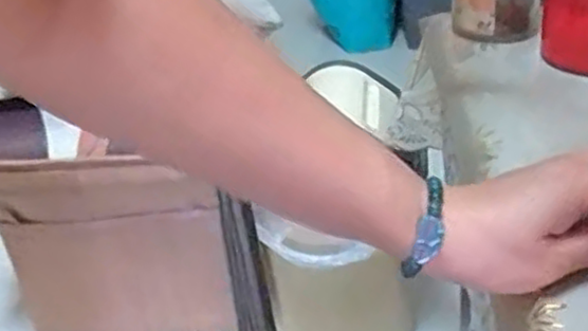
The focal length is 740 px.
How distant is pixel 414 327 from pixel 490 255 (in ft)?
2.444

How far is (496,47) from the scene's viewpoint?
645 millimetres

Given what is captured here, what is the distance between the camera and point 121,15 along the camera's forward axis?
1.069 feet

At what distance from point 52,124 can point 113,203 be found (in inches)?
4.69

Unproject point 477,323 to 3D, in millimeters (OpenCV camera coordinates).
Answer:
(138, 119, 554)

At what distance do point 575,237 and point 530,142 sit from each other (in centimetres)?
14.2

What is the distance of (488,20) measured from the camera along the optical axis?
650 mm

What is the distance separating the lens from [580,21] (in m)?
0.570

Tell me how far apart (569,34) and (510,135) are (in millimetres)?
142

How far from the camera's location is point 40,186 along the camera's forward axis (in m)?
0.931

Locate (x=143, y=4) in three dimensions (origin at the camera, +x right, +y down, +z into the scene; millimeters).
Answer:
(-64, -70, 330)

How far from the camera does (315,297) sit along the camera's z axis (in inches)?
43.72

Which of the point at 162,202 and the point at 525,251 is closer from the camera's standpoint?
the point at 525,251

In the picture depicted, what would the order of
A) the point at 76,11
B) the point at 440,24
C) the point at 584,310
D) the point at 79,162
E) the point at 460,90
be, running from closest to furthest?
the point at 76,11 → the point at 584,310 → the point at 460,90 → the point at 440,24 → the point at 79,162

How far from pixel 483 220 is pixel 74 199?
0.690 m

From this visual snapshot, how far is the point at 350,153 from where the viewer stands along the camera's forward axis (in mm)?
358

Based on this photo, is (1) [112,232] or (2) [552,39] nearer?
(2) [552,39]

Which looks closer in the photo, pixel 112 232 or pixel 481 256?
pixel 481 256

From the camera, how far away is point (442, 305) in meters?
1.057

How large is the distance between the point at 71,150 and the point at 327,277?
415 mm

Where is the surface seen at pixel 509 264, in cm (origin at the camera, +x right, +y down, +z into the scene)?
(10.5, 4.9, 35.6)

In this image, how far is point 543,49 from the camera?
2.051 ft

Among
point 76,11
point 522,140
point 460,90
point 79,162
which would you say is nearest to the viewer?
point 76,11
